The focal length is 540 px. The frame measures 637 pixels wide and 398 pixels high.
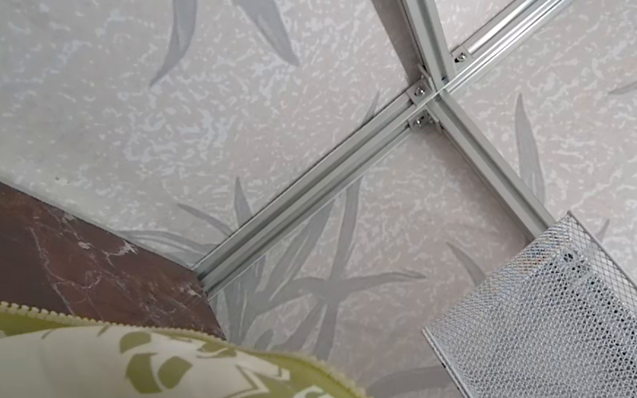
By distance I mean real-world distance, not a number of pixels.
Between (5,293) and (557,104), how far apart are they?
0.59m

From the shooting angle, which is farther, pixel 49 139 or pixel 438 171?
pixel 438 171

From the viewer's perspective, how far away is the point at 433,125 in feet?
2.29

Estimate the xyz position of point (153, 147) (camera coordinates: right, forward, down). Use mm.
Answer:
(-159, 588, -43)

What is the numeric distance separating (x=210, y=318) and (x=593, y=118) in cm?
50.4

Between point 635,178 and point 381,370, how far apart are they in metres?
0.36

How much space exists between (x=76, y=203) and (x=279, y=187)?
0.23m

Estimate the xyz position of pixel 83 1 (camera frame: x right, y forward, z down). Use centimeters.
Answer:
(-17.2, 47.1, -13.4)

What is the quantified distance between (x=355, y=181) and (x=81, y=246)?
13.25 inches

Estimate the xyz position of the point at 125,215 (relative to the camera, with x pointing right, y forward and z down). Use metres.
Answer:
(-0.202, 0.627, 0.023)

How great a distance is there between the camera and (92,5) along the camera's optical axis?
0.48 m

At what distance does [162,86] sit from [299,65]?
14.2 centimetres

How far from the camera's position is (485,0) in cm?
66.7

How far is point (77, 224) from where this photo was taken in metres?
0.53

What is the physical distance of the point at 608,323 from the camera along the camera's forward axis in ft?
1.64

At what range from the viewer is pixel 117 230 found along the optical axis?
2.081 feet

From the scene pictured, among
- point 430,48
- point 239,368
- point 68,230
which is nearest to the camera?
point 239,368

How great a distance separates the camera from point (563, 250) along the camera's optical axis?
1.757ft

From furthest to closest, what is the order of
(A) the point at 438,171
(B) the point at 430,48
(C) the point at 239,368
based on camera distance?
(A) the point at 438,171 → (B) the point at 430,48 → (C) the point at 239,368

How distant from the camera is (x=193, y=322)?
23.24 inches

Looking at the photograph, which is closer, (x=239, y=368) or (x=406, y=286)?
(x=239, y=368)

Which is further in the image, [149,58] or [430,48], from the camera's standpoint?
[430,48]

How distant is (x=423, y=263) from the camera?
25.34 inches
